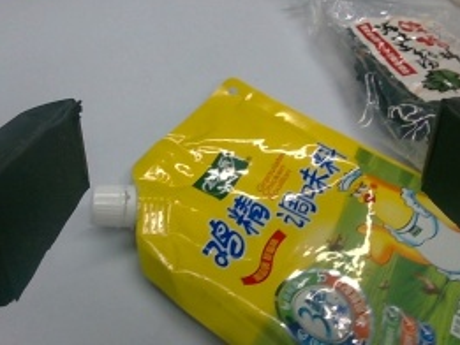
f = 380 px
### Suppose a calibration error shifted a marker from the white cap at column 115, row 198 to the yellow pouch. In which direction is the shift, left or right?
right

### Looking from the camera, where would a wedge on the yellow pouch stop it from drifting sideways into the white cap at column 115, row 198, left or right?
left

